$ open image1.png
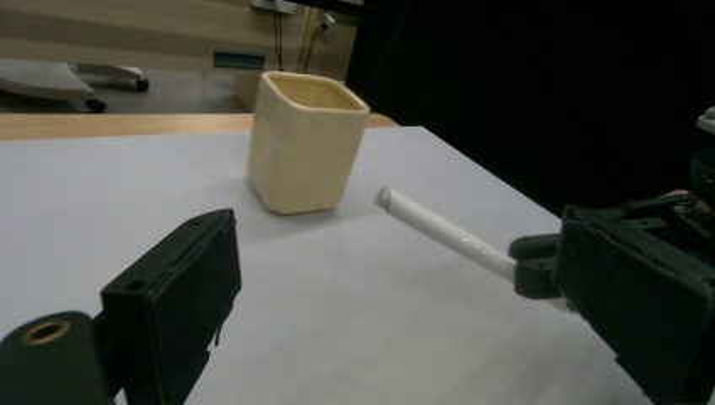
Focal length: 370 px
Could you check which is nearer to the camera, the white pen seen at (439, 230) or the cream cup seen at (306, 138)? The white pen
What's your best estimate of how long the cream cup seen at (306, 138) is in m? 0.135 metres
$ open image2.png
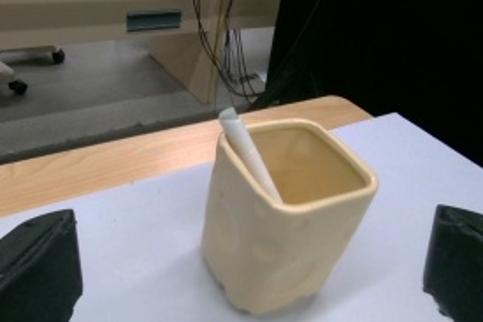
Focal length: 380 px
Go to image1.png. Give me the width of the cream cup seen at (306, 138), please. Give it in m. 0.095 metres
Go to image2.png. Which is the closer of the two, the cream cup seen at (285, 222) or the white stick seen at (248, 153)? The cream cup
